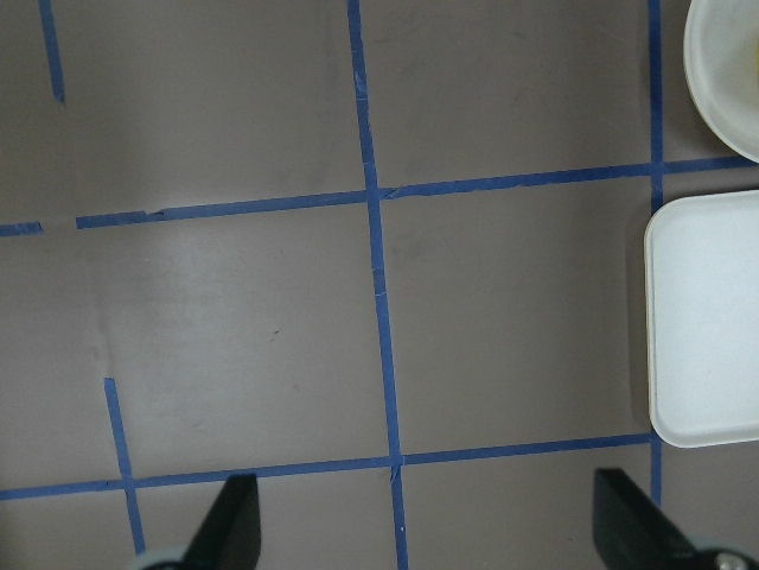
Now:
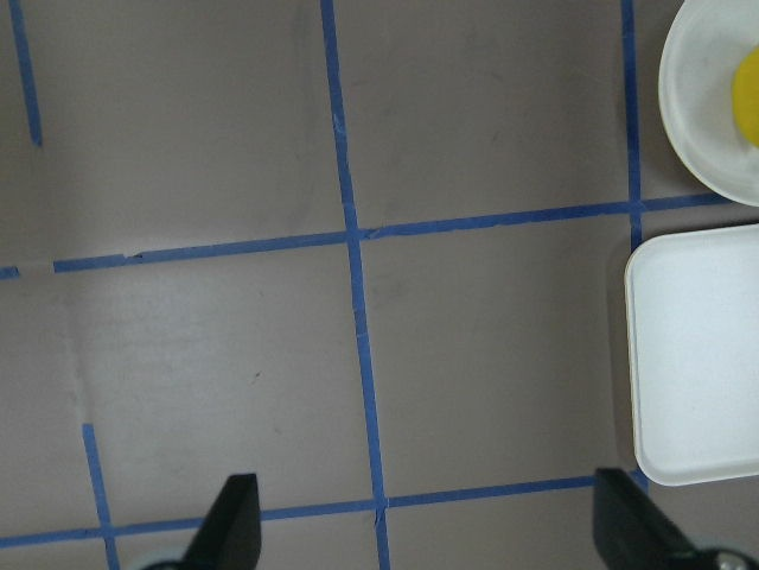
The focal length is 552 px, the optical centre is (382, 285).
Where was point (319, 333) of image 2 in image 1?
[338, 292]
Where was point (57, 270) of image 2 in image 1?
[80, 226]
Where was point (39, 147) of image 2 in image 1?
[62, 104]
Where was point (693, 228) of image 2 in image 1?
[714, 191]
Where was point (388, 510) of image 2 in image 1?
[403, 467]
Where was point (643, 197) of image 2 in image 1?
[665, 159]
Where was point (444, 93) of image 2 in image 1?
[466, 50]
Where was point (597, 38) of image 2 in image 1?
out of view
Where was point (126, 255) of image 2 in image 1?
[147, 212]
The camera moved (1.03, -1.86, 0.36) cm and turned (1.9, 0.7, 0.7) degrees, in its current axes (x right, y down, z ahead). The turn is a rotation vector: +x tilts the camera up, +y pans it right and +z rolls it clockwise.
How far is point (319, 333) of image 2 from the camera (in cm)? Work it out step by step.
Match in image 1: (338, 292)
Lens distortion: small
With the camera's turn undone = (338, 292) rotated by (-1.9, -0.7, -0.7) degrees = (331, 311)
Disparity in y = 311 - 333 = -22 px
Pixels from centre = 311 - 285 = 26 px
Depth = (focal length * move down - pixels from centre * move ahead) / disparity = (552 * (-1.86) - 26 * 0.36) / (-22) = (-1026.72 - 9.36) / (-22) = -1036.08 / (-22) = 47.1 cm
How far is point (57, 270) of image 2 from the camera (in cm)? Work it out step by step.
Match in image 1: (80, 226)
Lens distortion: small
With the camera's turn undone = (80, 226) rotated by (-1.9, -0.7, -0.7) degrees = (71, 248)
Disparity in y = 248 - 270 = -22 px
Pixels from centre = 248 - 285 = -37 px
Depth = (focal length * move down - pixels from centre * move ahead) / disparity = (552 * (-1.86) - (-37) * 0.36) / (-22) = (-1026.72 - (-13.32)) / (-22) = -1013.4 / (-22) = 46.1 cm
